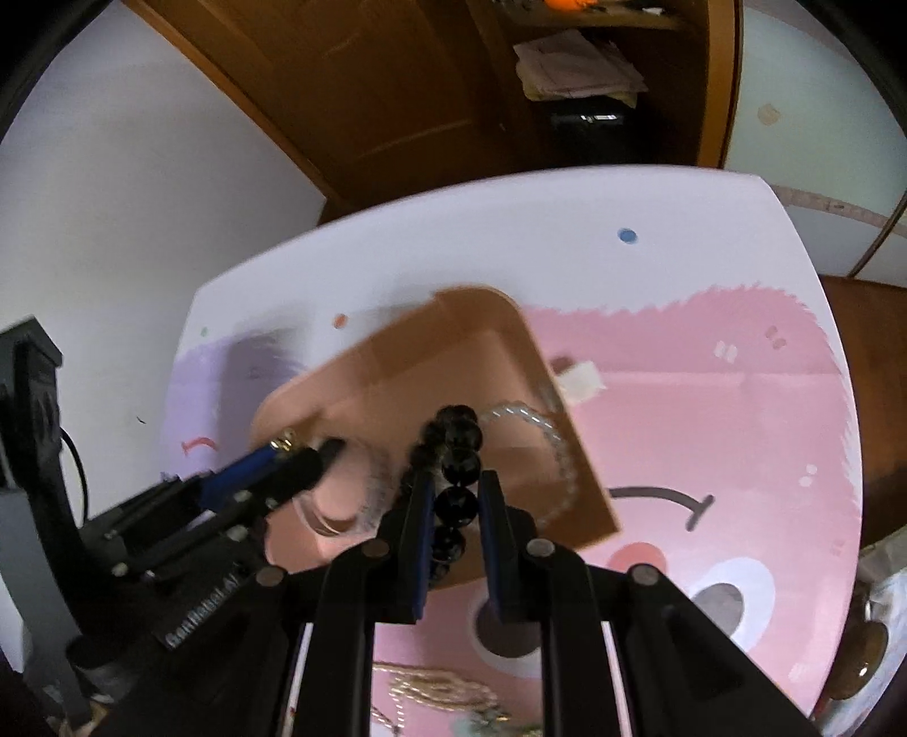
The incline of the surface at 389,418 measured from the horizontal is 2 deg.
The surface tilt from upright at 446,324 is 3 deg.
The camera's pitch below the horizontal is 62 deg.
